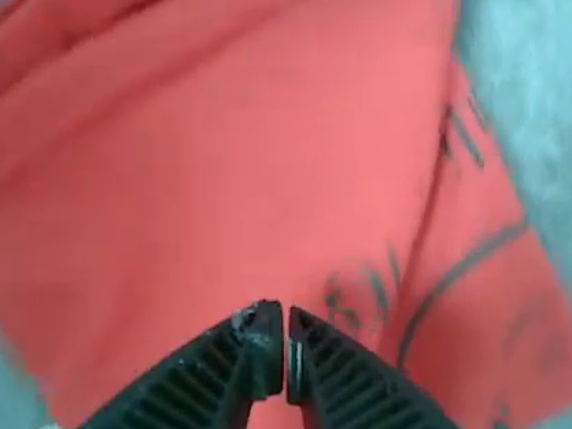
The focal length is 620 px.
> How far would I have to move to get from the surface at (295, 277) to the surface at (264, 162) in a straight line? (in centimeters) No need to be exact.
3 centimeters
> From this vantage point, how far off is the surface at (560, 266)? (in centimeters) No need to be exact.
18 centimeters
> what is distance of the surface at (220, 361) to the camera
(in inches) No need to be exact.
4 inches
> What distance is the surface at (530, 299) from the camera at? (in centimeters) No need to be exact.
18 centimeters
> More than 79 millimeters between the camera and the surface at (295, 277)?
Yes
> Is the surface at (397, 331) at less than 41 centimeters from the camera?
Yes
